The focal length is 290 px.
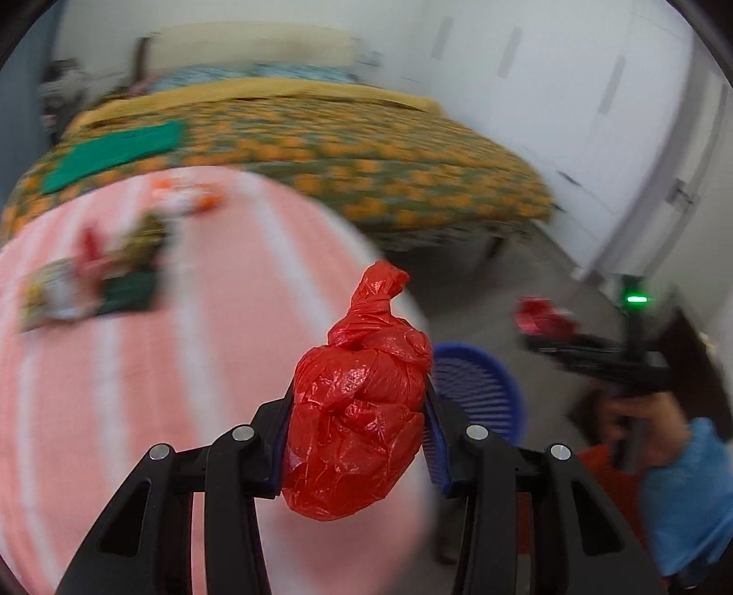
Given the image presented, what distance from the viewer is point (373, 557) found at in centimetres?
12.5

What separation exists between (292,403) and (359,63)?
289.5 centimetres

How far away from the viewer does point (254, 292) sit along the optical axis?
9.90 inches

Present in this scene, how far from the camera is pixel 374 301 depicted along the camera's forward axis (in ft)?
0.395

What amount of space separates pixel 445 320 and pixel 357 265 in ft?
2.380

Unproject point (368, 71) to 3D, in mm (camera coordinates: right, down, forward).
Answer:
(27, -2115, 2100)

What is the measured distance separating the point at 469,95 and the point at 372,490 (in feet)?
8.312

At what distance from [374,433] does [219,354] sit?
16.3 centimetres

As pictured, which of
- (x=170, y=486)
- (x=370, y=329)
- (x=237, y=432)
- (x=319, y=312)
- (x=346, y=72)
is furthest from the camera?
(x=346, y=72)

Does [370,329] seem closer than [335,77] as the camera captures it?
Yes

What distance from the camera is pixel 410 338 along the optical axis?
110 mm

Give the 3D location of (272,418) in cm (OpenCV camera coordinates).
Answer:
(-3.0, 3.8, 8.3)

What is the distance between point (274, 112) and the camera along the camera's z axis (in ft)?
2.384

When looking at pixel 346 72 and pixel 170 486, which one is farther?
pixel 346 72

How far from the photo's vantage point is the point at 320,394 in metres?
0.091

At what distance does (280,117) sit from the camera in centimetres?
69.5

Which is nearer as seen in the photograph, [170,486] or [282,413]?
[170,486]

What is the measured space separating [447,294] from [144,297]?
3.260ft

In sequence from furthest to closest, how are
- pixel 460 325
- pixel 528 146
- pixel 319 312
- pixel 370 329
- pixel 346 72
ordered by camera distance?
1. pixel 346 72
2. pixel 528 146
3. pixel 460 325
4. pixel 319 312
5. pixel 370 329

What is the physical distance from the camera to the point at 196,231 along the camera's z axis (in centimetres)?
29.2

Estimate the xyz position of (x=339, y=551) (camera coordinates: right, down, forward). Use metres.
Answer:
(-0.015, 0.152, 0.124)

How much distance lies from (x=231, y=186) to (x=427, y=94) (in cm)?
255.6

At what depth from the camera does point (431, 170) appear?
2.305 ft
